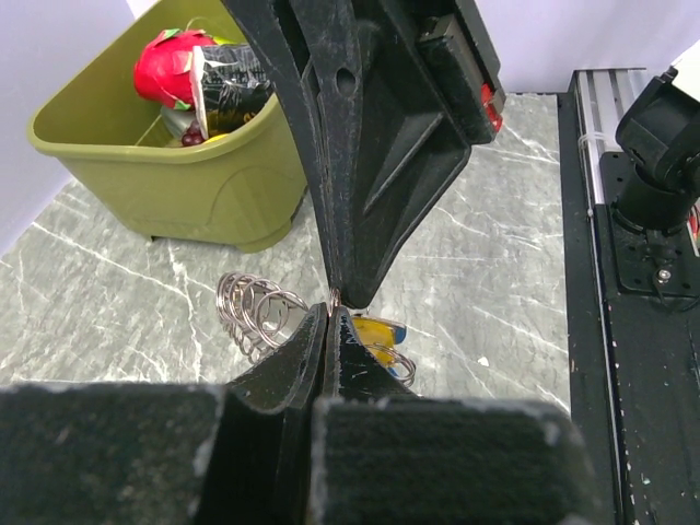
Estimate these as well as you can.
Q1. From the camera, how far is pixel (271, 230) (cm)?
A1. 48.7 cm

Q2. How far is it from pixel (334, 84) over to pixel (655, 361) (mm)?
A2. 381 mm

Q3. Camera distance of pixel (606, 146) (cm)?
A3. 52.8 cm

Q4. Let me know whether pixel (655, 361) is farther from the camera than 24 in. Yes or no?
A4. No

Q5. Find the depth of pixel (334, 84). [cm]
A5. 13.5 cm

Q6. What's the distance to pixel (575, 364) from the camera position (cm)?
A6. 37.9 cm

